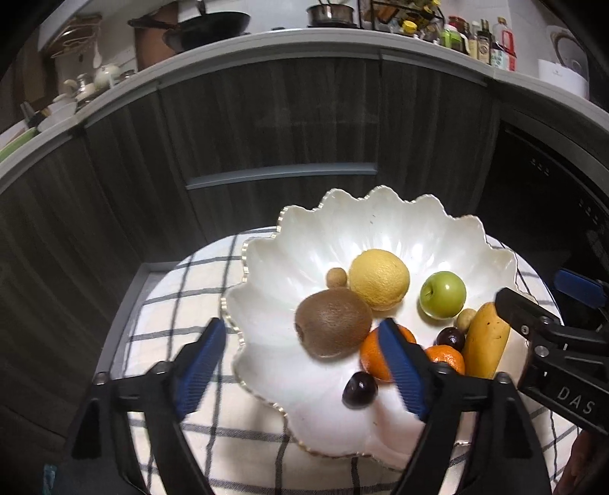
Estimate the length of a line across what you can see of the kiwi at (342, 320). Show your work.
Real size ≈ 6.2 cm
Edge pixels: (298, 337), (370, 310)
Apparent size = √((370 − 298)² + (337 − 310)²) = 77 px
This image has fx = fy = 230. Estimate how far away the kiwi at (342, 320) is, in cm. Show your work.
Depth = focal length × real size / apparent size = 230 × 6.2 / 77 = 18.5 cm
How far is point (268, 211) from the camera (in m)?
0.737
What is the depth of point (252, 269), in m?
0.211
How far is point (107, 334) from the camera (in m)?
0.632
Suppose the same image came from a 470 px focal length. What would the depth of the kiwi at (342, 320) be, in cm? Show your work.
Depth = focal length × real size / apparent size = 470 × 6.2 / 77 = 37.8 cm
